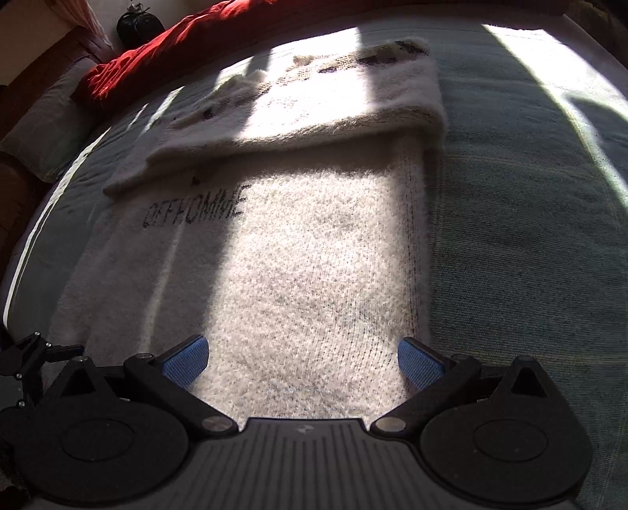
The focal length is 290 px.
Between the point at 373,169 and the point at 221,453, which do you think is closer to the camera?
the point at 221,453

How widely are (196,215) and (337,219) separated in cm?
14.5

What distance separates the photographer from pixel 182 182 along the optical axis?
30.7cm

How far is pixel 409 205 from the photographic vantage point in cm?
17.7

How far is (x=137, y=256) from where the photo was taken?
0.274m

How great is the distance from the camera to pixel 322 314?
0.569 feet

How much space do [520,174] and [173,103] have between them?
0.687 metres

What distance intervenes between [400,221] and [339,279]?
0.171 ft

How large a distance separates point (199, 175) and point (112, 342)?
19.8 centimetres

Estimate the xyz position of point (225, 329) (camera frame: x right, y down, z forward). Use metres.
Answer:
(-0.061, 0.051, 0.193)

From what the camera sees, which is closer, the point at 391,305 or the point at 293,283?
the point at 391,305

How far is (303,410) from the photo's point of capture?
15.0cm

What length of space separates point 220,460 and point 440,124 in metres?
0.235

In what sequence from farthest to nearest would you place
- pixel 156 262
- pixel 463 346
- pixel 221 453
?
pixel 156 262
pixel 463 346
pixel 221 453

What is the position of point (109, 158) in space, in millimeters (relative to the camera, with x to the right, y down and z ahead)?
(-495, -245, 564)

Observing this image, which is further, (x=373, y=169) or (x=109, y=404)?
(x=373, y=169)

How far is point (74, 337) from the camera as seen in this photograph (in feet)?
0.848

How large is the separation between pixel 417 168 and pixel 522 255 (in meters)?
0.092

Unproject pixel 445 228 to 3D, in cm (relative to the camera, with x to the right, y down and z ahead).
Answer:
(8.7, -1.8, 18.1)

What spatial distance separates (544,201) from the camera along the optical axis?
0.165 m

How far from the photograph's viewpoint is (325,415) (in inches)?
5.70

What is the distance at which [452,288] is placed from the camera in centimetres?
16.2

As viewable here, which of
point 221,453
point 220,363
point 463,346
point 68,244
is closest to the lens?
point 221,453
